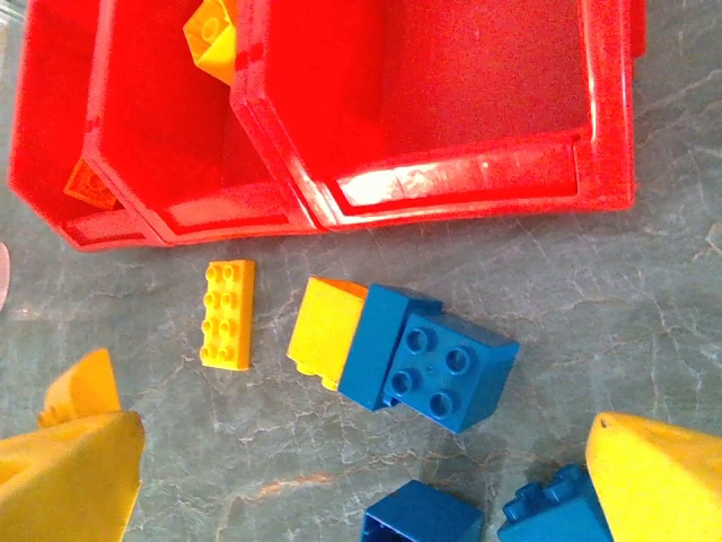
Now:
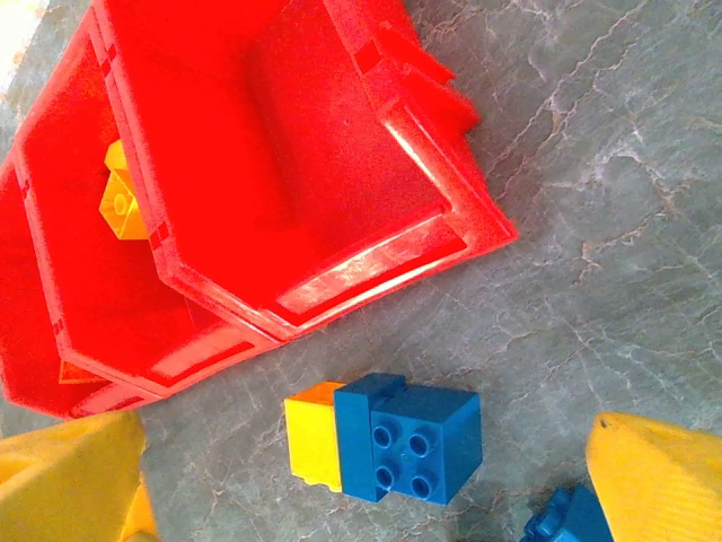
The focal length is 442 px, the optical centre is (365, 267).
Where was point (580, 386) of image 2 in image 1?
[640, 371]
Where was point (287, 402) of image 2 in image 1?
[312, 283]
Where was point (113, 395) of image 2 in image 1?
[115, 223]
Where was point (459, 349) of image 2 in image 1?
[517, 293]
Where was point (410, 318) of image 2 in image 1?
[474, 245]
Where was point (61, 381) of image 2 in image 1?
[67, 190]
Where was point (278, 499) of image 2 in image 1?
[249, 384]
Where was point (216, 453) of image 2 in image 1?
[200, 319]
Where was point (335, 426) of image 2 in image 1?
[357, 321]
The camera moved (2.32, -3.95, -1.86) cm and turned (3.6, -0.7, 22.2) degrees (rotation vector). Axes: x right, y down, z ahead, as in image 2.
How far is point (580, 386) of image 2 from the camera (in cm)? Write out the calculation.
In image 1: (640, 371)
Lens distortion: small
Without the rotation = (640, 371) rotated by (-3.6, 0.7, -22.2) degrees = (675, 285)
Parallax in y = 285 - 386 = -101 px
Pixels from centre = 285 - 267 = 18 px
Depth = (focal length · move down - pixels from centre · move ahead) / parallax = (442 · (-3.95) - 18 · (-1.86)) / (-101) = (-1745.9 - (-33.48)) / (-101) = -1712.42 / (-101) = 17.0 cm
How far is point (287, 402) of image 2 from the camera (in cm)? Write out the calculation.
In image 1: (312, 283)
Lens distortion: small
Without the rotation = (312, 283) rotated by (-3.6, 0.7, -22.2) degrees = (332, 328)
Parallax in y = 328 - 402 = -74 px
Pixels from centre = 328 - 267 = 61 px
Depth = (focal length · move down - pixels from centre · move ahead) / parallax = (442 · (-3.95) - 61 · (-1.86)) / (-74) = (-1745.9 - (-113.46)) / (-74) = -1632.44 / (-74) = 22.1 cm
